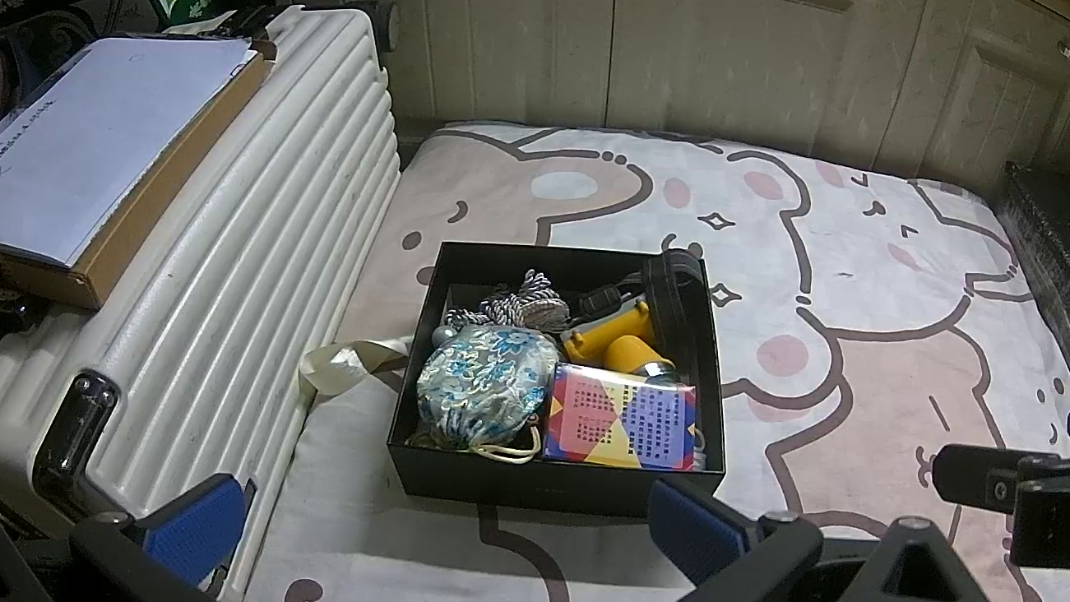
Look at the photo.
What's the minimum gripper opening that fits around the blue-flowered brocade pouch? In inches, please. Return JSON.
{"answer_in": 3.2}

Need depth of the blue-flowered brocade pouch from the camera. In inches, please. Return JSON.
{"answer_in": 14.3}

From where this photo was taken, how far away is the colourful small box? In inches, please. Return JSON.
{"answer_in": 13.2}

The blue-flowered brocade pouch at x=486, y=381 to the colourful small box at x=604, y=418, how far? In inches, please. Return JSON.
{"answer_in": 2.9}

